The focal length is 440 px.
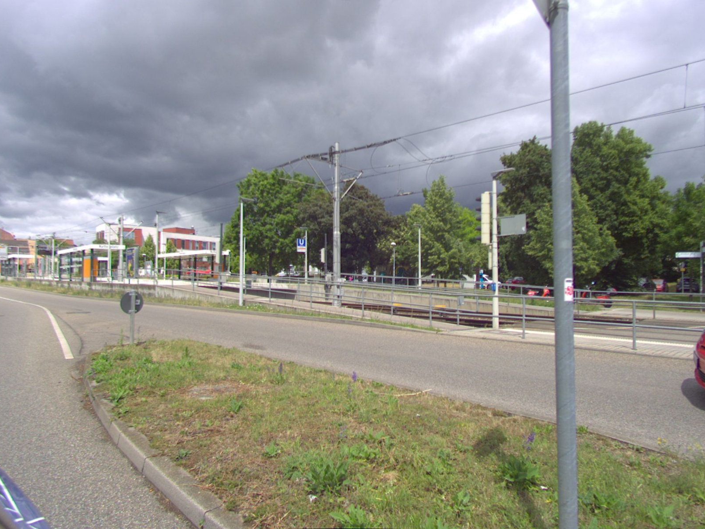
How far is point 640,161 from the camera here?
3474cm

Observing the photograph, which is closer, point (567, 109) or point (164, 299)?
point (567, 109)

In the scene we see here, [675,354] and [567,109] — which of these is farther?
[675,354]

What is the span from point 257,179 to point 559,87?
1981 inches

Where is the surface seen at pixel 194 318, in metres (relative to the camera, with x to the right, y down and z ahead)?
(-5.10, 1.68, 14.08)

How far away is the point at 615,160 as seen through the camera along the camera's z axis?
3192 centimetres

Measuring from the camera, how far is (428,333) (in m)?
10.4

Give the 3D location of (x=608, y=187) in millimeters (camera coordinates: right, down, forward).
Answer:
(18712, -5501, 32316)

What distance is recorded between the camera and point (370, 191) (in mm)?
40595

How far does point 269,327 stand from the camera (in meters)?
11.6

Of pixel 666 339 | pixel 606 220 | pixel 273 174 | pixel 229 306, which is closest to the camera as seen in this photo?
pixel 666 339

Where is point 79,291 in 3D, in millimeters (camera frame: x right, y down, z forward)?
(-18103, 1732, 28916)

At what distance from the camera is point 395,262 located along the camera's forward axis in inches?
1748

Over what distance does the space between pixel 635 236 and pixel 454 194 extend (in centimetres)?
1347

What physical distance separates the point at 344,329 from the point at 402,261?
3116cm

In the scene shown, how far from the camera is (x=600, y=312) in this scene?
17.6m

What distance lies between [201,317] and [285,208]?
128 feet

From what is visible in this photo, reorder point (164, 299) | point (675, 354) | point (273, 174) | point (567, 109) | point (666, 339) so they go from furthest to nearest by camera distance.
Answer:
point (273, 174) > point (164, 299) > point (666, 339) > point (675, 354) > point (567, 109)

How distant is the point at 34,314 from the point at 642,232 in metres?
36.1

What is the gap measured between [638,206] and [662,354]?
28809mm

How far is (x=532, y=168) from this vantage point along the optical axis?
31571 millimetres

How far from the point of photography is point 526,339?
9219 mm

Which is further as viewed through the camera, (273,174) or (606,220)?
(273,174)
